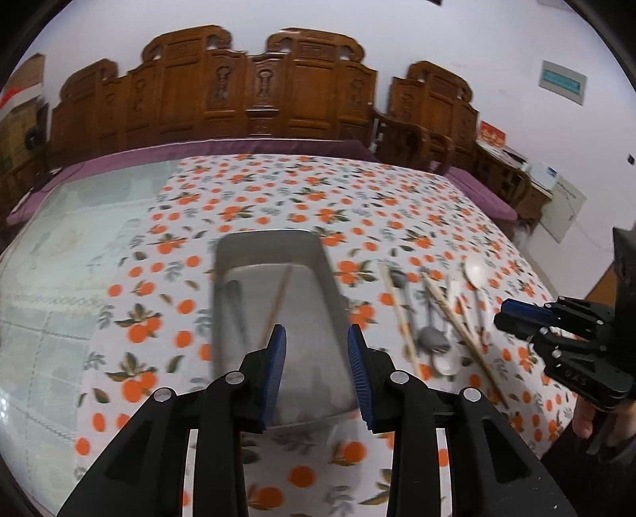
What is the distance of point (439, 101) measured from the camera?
110.8cm

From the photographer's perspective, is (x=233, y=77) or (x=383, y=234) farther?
(x=233, y=77)

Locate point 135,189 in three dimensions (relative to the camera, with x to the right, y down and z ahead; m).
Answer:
(-0.411, -0.182, 0.416)

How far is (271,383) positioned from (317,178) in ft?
1.677

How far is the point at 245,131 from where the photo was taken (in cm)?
105.7

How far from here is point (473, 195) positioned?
0.919 meters

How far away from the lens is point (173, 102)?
87.6 cm

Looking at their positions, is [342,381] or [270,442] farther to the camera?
[342,381]

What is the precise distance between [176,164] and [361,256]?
1.736 feet

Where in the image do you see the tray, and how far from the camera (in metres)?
(332, 317), 0.265 metres

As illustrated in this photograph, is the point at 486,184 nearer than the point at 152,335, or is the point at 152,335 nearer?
the point at 152,335

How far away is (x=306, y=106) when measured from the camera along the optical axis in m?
1.054

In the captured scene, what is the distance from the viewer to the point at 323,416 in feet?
0.635

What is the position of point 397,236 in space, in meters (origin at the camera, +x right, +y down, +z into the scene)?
(0.139, -0.059, 0.407)

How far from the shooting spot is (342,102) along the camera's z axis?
1.069 metres

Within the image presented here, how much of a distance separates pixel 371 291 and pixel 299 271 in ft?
0.313

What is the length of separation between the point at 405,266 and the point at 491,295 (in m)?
0.174

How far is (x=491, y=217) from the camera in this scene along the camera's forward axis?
3.082 ft
